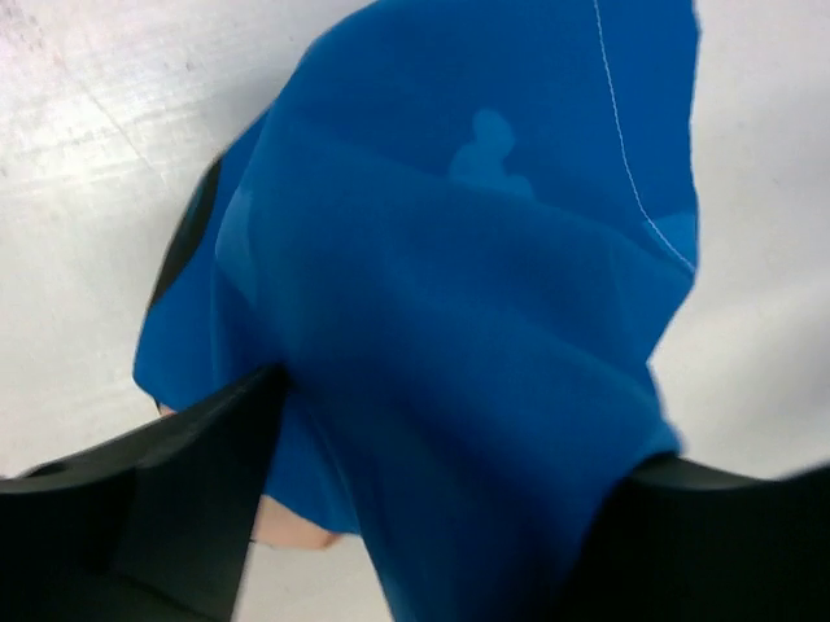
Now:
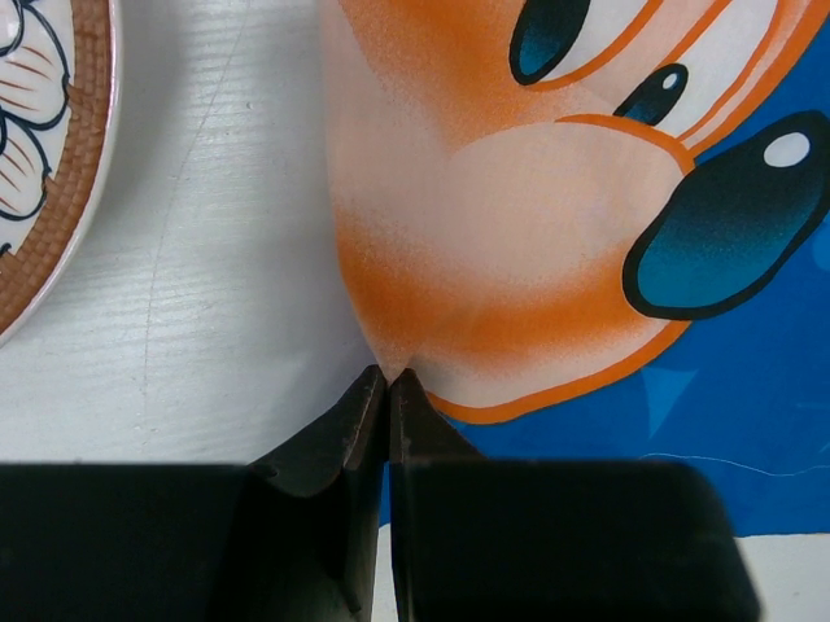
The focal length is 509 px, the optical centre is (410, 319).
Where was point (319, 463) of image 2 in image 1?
on the gripper
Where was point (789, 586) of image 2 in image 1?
hidden
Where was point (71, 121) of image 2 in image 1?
out of view
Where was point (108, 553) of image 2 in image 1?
on the gripper
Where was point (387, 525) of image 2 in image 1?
on the gripper
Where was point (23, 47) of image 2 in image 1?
out of view
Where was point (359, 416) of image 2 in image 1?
on the gripper
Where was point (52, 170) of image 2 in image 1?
out of view
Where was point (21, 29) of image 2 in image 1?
out of view
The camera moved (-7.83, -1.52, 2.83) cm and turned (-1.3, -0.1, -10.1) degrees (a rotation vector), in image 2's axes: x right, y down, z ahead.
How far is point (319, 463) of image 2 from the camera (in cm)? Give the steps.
Same point in image 1: it moves with the camera, so can't triangulate
Estimated depth ~ 7.8 cm
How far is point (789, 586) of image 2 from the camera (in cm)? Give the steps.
Same point in image 1: hidden, so can't triangulate
Estimated depth ~ 29.7 cm
